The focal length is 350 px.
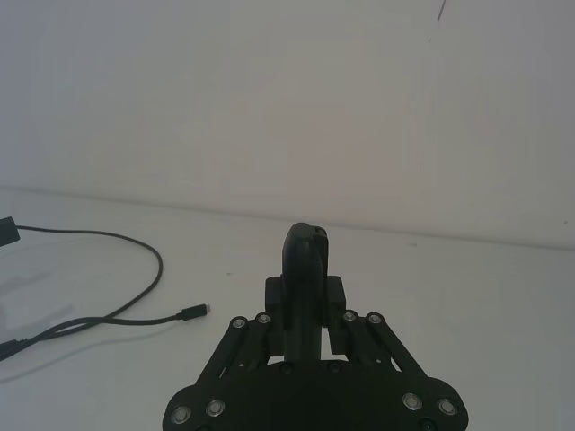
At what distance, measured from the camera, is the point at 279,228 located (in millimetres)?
576

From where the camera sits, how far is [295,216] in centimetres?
59.8

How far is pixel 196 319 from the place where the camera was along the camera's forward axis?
395mm

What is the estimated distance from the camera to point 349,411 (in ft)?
0.318
